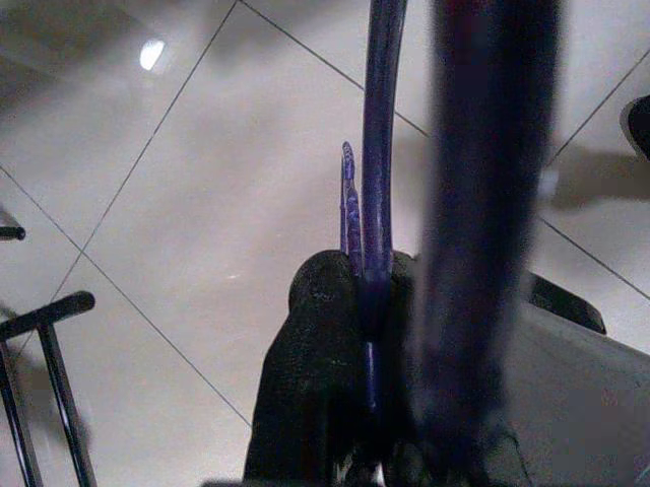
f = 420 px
Along the viewing direction, how far away is point (246, 263)?
(1) 94 in
(2) 15 in
(3) 51 in
(4) 28 in
(4)
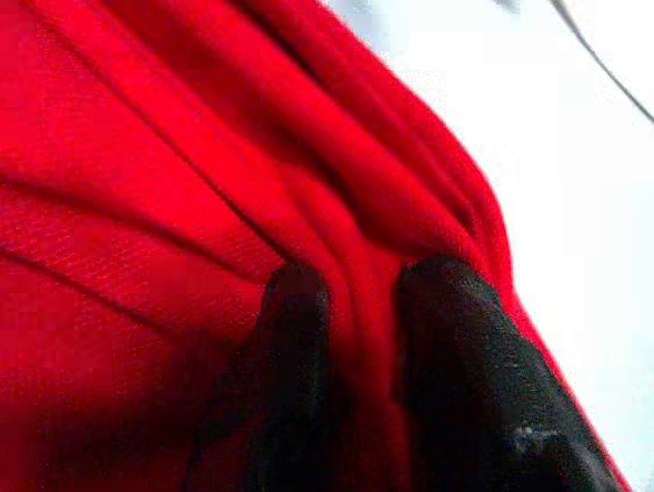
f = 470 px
Along the viewing direction, how far away is point (234, 20)?
(1) 6 in
(2) 12 in
(3) 3 in
(3)
